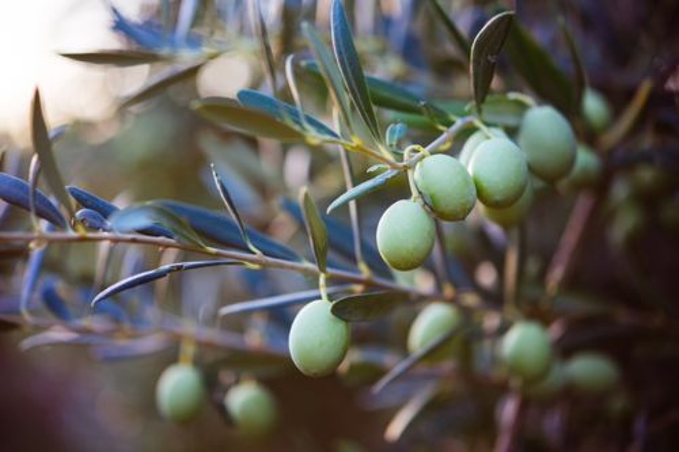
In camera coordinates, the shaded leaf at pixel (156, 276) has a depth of 314 mm.
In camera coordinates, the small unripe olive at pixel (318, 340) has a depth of 306 mm.
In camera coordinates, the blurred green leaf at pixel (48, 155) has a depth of 326 mm.
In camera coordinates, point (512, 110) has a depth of 349 mm.
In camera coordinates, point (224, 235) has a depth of 348 mm.
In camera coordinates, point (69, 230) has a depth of 332 mm.
